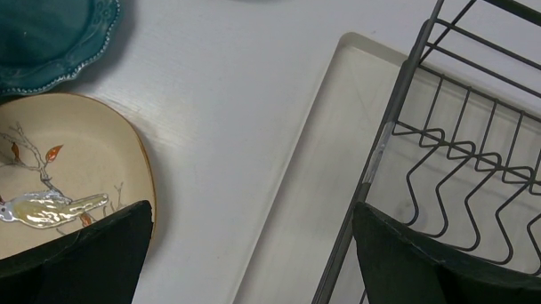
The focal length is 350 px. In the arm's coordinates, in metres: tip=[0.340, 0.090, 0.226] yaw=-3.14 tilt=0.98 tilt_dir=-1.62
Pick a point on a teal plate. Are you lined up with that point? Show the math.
Teal plate: pixel (34, 17)
Where the gripper would land if it went straight down: (244, 204)
Error right in the picture ~ -0.217 m
Error up in the picture ~ 0.190 m
Picture right, in the arm's axes = (cos(yaw), sin(yaw)) = (cos(-3.14), sin(-3.14)) = (-1.000, -0.002)
Picture up, in the arm's axes = (-sin(yaw), cos(yaw)) = (0.002, -1.000)
Move = error right * picture right + error up * picture up = -0.217 * (-1.000, -0.002) + 0.190 * (0.002, -1.000) = (0.217, -0.190) m
Goal = tip + move = (0.340, 0.090) + (0.217, -0.190) = (0.557, -0.100) m
Length of the move = sqrt(0.217**2 + (-0.190)**2) = 0.288 m
Lined up (within 0.02 m)? 0.288 >= 0.02, so no
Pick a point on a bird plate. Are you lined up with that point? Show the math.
Bird plate: pixel (52, 177)
Where the gripper would land if it went straight down: (244, 204)
Error right in the picture ~ -0.194 m
Error up in the picture ~ 0.027 m
Picture right, in the arm's axes = (cos(yaw), sin(yaw)) = (cos(-3.14), sin(-3.14)) = (-1.000, -0.002)
Picture up, in the arm's axes = (-sin(yaw), cos(yaw)) = (0.002, -1.000)
Move = error right * picture right + error up * picture up = -0.194 * (-1.000, -0.002) + 0.027 * (0.002, -1.000) = (0.194, -0.027) m
Goal = tip + move = (0.340, 0.090) + (0.194, -0.027) = (0.534, 0.063) m
Length of the move = sqrt(0.194**2 + (-0.027)**2) = 0.196 m
Lined up (within 0.02 m)? 0.196 >= 0.02, so no
